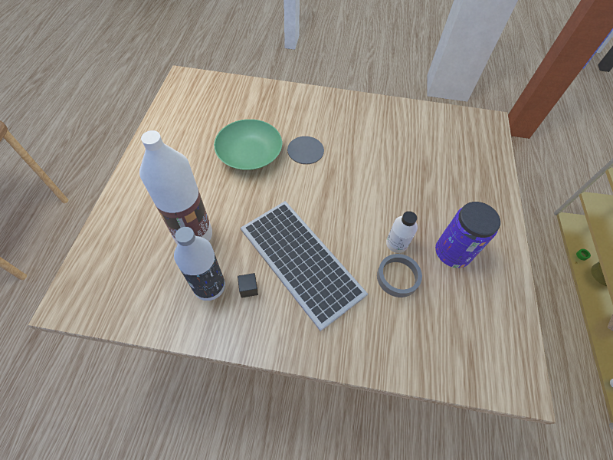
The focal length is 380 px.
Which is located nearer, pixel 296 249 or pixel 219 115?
pixel 296 249

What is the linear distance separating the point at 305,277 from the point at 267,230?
14.8 centimetres

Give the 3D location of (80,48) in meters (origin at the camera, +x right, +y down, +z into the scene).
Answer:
(-1.370, -1.100, 2.287)

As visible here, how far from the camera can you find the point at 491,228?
0.736 metres

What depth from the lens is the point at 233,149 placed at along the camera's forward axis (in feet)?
3.322

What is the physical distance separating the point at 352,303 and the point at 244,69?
6.178 ft

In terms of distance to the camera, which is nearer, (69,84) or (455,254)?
(455,254)

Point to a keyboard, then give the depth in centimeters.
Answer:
[304,264], 83.0 centimeters

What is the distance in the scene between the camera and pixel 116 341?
749mm

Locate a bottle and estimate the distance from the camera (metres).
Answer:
[173, 187], 0.665 metres

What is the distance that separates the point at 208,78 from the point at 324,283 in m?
0.760

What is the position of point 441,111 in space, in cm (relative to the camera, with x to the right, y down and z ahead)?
(40.3, -35.3, 112.2)

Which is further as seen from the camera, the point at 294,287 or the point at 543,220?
the point at 543,220

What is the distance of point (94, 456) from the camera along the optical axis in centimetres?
122.0

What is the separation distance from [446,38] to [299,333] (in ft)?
5.934

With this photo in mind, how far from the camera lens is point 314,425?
128.7cm

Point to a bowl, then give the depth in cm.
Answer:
(247, 144), 102.3 cm

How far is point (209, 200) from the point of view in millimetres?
929

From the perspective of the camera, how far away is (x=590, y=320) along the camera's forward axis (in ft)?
4.917

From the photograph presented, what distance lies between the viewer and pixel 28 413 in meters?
1.276
